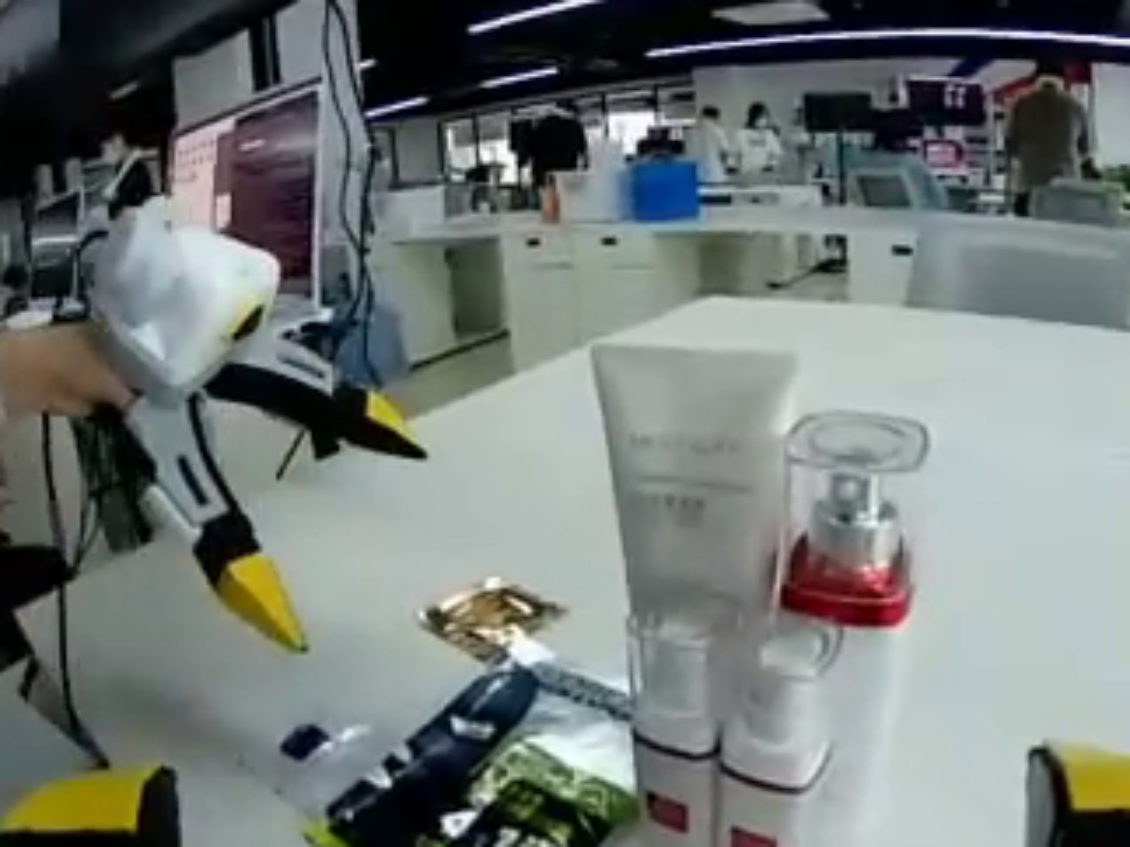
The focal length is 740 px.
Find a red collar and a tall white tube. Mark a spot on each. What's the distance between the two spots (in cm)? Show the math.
Red collar: at (844, 558), depth ≈ 19.2 cm
Tall white tube: at (697, 488), depth ≈ 20.8 cm
Gap in the image plane ≈ 4.3 cm
Depth gap = 20.8 - 19.2 = 1.6 cm
Straight-line distance = √(gap in the image plane² + depth gap²) = √(4.3² + 1.6²) = 4.6 cm
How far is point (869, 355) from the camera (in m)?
0.860
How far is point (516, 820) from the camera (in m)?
0.267
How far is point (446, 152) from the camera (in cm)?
516.2
